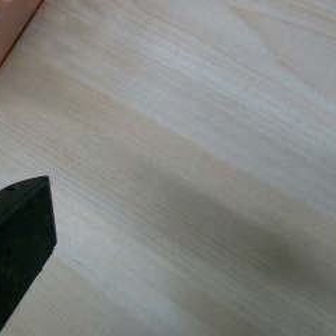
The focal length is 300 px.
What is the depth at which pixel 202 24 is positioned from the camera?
0.151 metres

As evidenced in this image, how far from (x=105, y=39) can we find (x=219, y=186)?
9.7cm

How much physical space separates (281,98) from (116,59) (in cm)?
8.5

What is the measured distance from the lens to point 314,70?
137 millimetres

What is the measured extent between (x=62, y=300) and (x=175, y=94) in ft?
0.366

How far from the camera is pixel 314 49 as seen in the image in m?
0.138

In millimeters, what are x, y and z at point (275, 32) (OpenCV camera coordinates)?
(51, -64, 143)

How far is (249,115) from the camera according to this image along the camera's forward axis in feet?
0.456

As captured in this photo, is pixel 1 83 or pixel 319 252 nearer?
pixel 319 252

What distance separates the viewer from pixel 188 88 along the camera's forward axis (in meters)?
0.147

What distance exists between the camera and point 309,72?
0.137m

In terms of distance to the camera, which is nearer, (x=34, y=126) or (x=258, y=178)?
(x=258, y=178)

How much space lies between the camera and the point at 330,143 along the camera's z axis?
13.0 cm

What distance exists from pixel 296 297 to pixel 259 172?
54mm

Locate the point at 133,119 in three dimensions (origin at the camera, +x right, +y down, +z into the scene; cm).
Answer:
(-1.7, -2.4, 15.0)

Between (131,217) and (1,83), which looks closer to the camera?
(131,217)

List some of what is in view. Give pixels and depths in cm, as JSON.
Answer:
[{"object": "table", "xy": [214, 133], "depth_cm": 14.1}]

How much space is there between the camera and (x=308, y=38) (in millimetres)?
140
